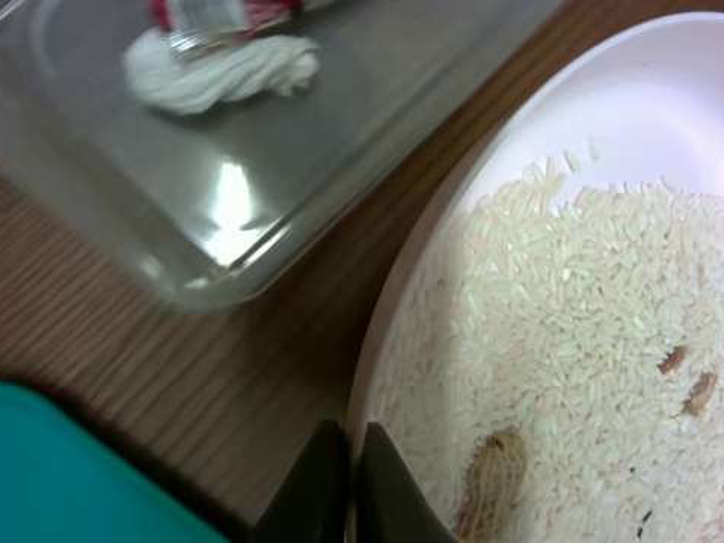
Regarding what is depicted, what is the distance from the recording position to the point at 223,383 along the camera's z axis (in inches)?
9.86

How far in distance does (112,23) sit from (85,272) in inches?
4.84

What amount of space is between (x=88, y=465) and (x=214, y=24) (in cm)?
21.5

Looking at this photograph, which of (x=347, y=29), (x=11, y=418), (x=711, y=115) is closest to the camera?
(x=711, y=115)

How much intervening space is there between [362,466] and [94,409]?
0.704 ft

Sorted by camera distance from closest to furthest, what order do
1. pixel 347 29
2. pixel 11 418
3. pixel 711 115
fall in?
pixel 711 115
pixel 11 418
pixel 347 29

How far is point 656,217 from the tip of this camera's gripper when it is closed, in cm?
9.9

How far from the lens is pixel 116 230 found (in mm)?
240

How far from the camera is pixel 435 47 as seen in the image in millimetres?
271

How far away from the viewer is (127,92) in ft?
0.775

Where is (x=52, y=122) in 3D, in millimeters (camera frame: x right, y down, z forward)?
(-148, -71, 228)

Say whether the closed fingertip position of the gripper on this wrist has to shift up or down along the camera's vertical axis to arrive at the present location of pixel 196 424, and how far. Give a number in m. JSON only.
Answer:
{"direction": "down", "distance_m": 0.044}

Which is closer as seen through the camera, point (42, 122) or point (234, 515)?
point (42, 122)

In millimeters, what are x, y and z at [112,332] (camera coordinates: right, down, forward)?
(-125, 31, 240)

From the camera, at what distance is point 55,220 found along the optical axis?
235mm

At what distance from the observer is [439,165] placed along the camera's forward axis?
0.900 ft

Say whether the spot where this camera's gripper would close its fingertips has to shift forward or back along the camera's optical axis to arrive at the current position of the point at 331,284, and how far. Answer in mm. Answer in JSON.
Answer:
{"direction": "forward", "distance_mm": 167}

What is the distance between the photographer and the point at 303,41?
0.770 feet

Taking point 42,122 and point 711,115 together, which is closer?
point 711,115

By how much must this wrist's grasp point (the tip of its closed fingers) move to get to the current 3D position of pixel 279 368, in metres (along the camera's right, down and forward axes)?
(-0.041, 0.017, 0.161)

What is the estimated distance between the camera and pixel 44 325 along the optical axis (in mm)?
234

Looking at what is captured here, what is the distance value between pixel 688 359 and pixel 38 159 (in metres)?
0.278

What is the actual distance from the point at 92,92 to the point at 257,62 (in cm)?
8.3

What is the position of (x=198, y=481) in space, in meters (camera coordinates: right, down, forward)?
(-0.084, 0.108, 0.248)

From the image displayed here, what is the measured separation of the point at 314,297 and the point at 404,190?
0.077m

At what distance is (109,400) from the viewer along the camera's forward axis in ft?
0.786

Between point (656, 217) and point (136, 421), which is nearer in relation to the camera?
point (656, 217)
